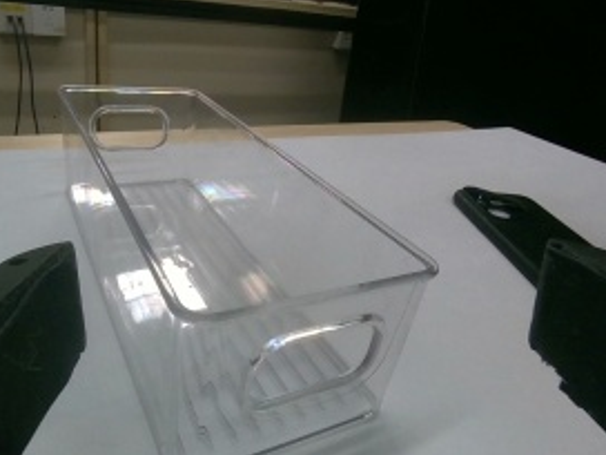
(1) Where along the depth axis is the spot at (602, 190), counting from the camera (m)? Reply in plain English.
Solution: From the lens, the spot at (602, 190) is about 0.555 m away.
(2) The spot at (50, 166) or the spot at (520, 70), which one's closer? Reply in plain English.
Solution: Comparing the spot at (520, 70) and the spot at (50, 166), the smaller distance from the camera belongs to the spot at (50, 166).
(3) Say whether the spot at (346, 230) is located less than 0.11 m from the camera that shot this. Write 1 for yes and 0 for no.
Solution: 0
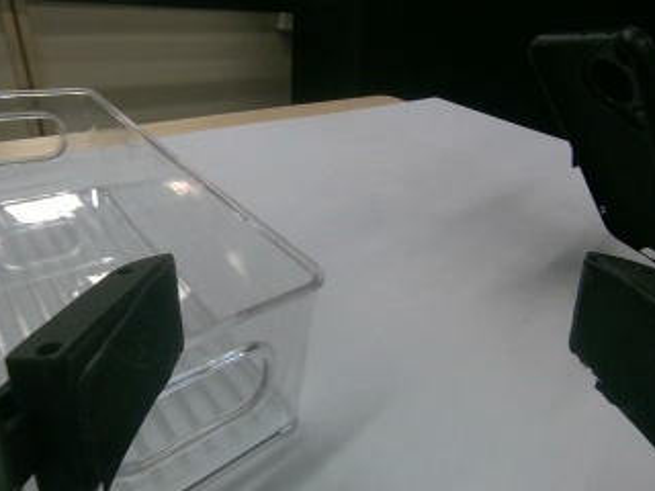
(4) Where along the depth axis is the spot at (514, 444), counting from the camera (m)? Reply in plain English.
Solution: From the lens, the spot at (514, 444) is about 0.188 m away.
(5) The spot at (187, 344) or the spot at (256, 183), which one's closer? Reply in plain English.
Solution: Comparing the spot at (256, 183) and the spot at (187, 344), the smaller distance from the camera belongs to the spot at (187, 344).
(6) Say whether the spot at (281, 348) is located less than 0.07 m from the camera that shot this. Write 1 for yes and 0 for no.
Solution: 0
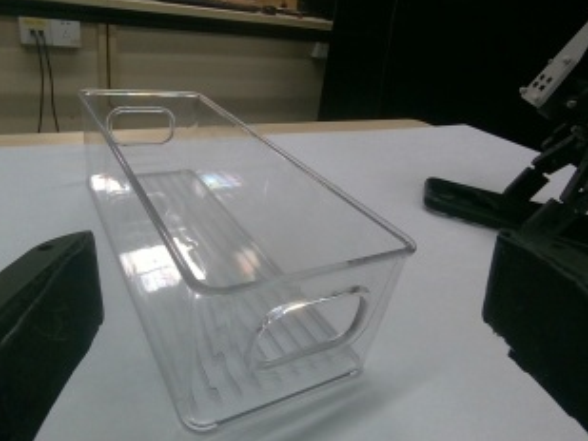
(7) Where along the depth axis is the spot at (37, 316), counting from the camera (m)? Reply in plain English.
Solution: From the lens, the spot at (37, 316) is about 0.063 m away.
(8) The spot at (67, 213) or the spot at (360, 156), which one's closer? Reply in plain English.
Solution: Comparing the spot at (360, 156) and the spot at (67, 213), the smaller distance from the camera belongs to the spot at (67, 213).
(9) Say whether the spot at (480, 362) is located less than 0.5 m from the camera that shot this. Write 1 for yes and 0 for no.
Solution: 1
